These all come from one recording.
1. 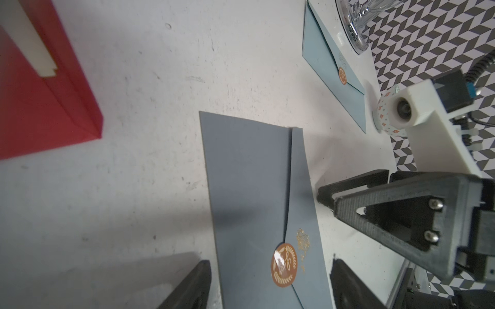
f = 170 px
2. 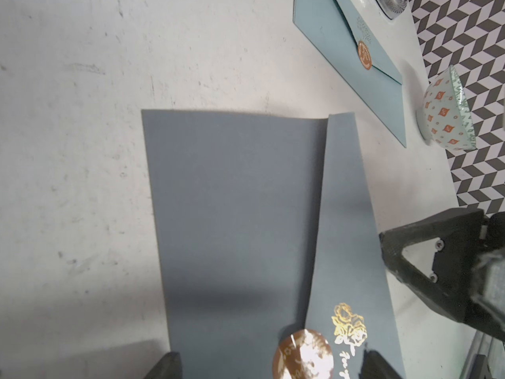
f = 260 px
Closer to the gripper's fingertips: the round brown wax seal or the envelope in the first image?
round brown wax seal
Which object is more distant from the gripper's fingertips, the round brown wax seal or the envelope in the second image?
envelope
